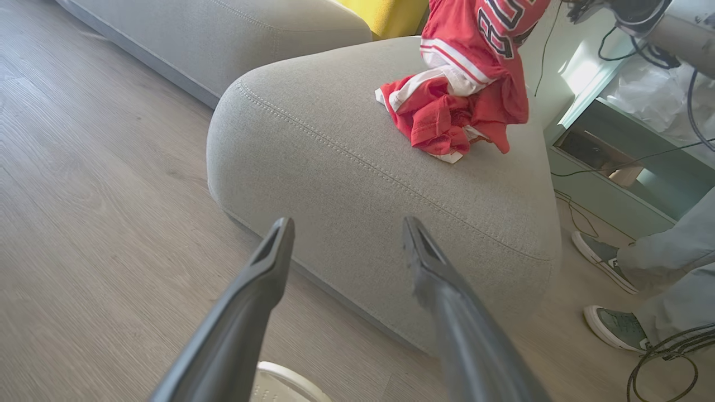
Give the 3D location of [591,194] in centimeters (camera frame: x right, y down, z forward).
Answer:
(111.6, 1.0, 125.6)

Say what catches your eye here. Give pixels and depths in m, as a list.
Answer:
- red clothing [457,106]: 0.340 m

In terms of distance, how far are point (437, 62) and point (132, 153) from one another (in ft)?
2.35

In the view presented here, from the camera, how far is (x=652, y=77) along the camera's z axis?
101.2 centimetres

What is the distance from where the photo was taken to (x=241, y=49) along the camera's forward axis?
632 mm

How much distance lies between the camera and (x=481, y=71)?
1.017ft

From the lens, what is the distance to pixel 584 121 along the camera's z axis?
46.85 inches

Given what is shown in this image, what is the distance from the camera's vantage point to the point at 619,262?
0.91m

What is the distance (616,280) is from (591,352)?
1.337 feet

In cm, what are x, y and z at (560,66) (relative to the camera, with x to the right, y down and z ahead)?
(92.5, -56.8, 119.8)

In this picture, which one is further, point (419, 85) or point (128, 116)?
point (128, 116)

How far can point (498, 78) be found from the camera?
0.32 meters

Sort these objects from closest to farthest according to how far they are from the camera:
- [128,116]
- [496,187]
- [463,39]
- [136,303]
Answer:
[463,39], [496,187], [136,303], [128,116]

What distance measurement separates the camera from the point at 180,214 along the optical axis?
1.894 feet

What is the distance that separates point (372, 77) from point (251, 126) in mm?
218

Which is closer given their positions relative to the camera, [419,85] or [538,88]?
[419,85]

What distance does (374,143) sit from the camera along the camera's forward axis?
35.6cm

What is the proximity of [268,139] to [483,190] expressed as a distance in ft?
0.95
